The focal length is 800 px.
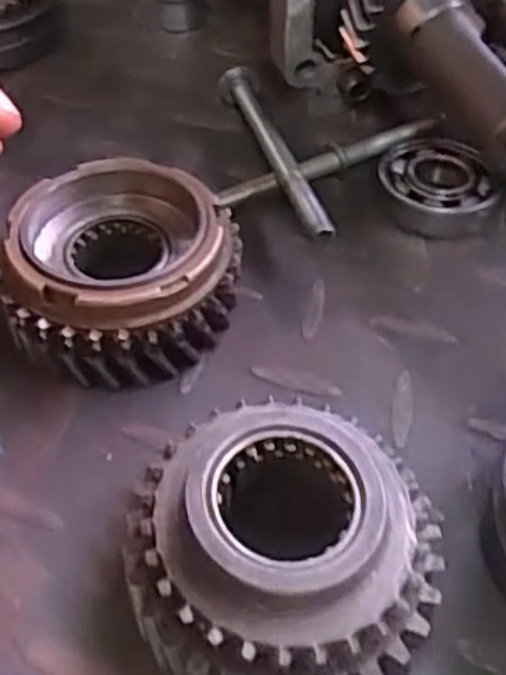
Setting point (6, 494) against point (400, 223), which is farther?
point (400, 223)

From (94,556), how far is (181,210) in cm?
9.9

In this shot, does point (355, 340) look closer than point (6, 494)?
No

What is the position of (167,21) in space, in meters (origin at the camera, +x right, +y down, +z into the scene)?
(-0.037, -0.140, 0.338)

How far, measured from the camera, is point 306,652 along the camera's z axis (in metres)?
0.153

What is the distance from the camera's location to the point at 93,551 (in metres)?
0.185

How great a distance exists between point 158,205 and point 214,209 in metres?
0.021

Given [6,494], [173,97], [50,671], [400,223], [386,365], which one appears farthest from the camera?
[173,97]

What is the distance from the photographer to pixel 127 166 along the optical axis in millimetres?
228

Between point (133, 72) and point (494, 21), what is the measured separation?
145mm

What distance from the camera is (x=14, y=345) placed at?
0.223 meters

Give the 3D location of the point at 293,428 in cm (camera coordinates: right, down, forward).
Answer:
(0.8, 1.8, 17.4)

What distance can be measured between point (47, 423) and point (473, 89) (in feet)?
0.579

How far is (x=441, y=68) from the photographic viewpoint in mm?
258

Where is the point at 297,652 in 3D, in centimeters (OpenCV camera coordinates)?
(0.7, 5.4, 15.3)

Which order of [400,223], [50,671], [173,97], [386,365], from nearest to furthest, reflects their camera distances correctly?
[50,671] → [386,365] → [400,223] → [173,97]

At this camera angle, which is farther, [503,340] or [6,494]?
[503,340]

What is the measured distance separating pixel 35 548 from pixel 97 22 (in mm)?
250

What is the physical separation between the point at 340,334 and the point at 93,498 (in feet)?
0.265

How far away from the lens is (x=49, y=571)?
0.596ft

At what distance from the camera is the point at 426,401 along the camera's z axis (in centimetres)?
21.4

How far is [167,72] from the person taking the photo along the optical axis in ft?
1.051

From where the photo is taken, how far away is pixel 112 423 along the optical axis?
8.17 inches
